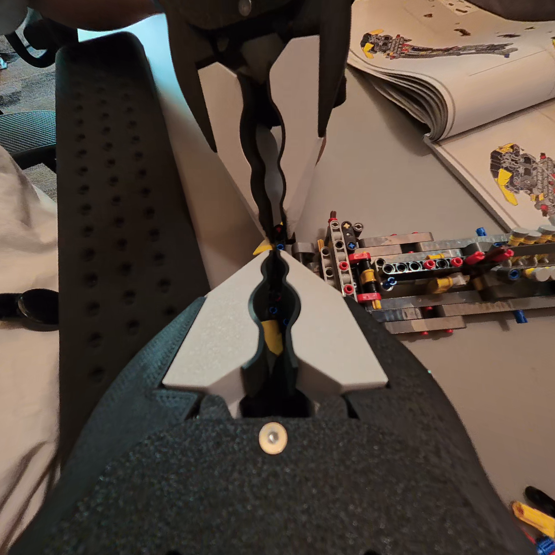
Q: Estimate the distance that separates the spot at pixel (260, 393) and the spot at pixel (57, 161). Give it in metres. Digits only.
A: 0.261
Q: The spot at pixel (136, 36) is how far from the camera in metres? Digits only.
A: 0.285
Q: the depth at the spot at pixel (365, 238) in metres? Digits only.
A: 0.175
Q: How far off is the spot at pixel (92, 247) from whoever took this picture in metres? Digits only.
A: 0.172
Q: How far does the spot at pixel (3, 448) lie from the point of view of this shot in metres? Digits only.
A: 0.127
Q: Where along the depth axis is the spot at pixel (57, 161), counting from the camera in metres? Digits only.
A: 0.206
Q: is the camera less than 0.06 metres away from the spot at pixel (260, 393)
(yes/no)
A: No.
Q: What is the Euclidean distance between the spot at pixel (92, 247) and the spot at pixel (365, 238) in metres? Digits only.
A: 0.203
